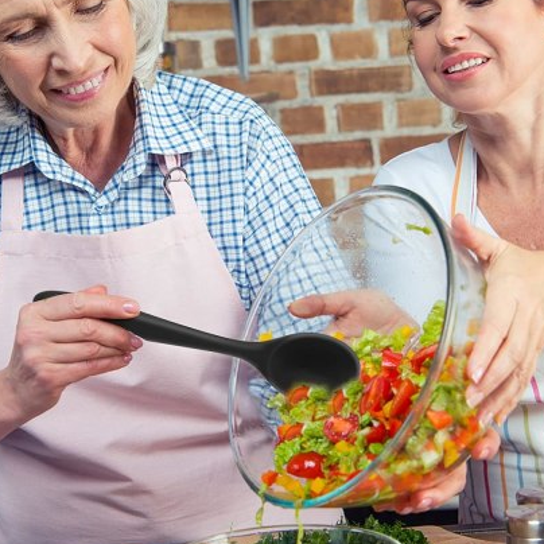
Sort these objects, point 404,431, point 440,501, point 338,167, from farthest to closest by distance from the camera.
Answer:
1. point 338,167
2. point 440,501
3. point 404,431

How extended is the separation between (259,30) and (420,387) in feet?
6.60

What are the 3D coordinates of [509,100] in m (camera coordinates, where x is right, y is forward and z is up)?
(0.32, 1.59, 0.23)

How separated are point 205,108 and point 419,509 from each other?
794mm

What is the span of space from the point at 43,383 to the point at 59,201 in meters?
0.38

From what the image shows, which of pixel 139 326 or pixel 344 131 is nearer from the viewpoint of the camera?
pixel 139 326

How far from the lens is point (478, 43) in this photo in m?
1.56

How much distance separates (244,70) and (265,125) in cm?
121

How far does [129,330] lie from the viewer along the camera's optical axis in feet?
3.83

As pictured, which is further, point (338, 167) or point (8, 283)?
point (338, 167)

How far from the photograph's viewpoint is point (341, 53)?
2.85 m

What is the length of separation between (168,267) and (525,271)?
580mm

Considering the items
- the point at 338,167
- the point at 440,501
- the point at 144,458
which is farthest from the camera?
the point at 338,167

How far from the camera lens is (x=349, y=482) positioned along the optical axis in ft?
2.97

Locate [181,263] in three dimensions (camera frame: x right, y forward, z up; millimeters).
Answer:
(-121, 1567, 12)

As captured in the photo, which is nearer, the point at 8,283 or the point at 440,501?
the point at 440,501

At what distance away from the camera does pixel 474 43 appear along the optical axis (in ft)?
5.10

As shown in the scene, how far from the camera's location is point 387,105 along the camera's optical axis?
9.42ft

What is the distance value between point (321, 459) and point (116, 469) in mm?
554

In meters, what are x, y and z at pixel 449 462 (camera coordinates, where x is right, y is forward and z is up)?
(0.14, 0.96, -0.15)

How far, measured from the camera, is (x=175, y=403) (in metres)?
1.53

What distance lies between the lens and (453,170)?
66.0 inches

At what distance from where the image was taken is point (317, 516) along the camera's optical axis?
151 cm
